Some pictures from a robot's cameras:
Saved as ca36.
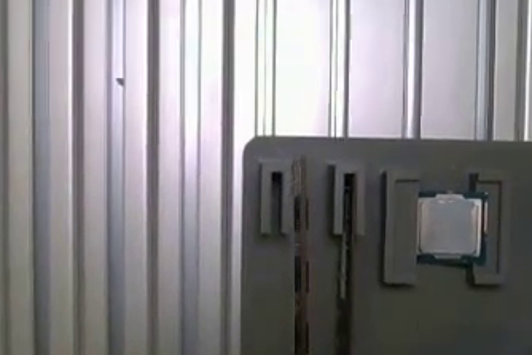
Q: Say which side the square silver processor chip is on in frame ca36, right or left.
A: right
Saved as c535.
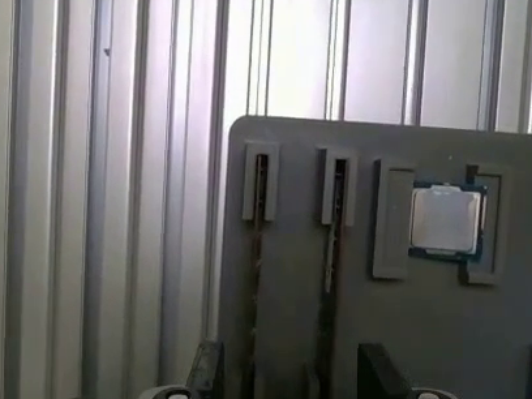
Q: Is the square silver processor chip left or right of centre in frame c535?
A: right
